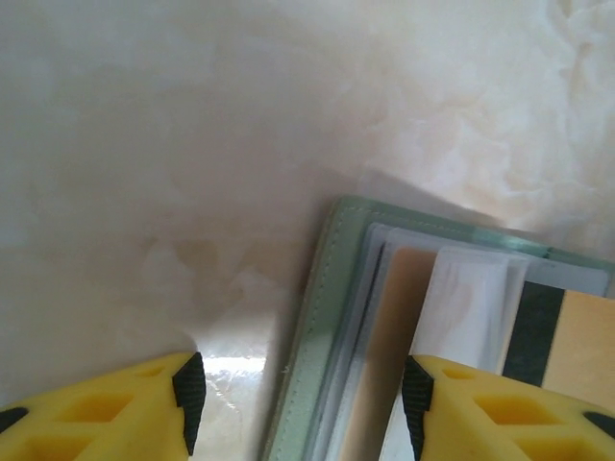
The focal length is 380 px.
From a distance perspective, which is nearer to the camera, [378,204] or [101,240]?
[101,240]

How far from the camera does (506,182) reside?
13.2 centimetres

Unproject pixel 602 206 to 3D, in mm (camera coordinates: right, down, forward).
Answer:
(133, -12, 165)

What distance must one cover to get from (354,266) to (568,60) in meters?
0.111

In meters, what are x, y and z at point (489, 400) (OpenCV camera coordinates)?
(0.035, 0.031, 0.069)

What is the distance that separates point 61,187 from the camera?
0.072 m

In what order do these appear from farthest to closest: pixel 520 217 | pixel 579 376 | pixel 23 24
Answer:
pixel 520 217 → pixel 579 376 → pixel 23 24

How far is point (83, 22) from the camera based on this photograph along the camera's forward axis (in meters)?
0.068

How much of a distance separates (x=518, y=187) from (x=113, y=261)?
0.132 metres

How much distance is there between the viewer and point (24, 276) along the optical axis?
72 mm

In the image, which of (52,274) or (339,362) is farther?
(339,362)

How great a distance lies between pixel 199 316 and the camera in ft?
0.298

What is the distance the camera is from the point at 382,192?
10.8cm

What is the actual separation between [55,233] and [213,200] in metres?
0.032

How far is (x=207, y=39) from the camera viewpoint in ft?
0.256

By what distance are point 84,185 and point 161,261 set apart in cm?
2.2

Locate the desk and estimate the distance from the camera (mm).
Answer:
(145,144), 77 mm

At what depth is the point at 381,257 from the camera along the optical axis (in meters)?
0.102
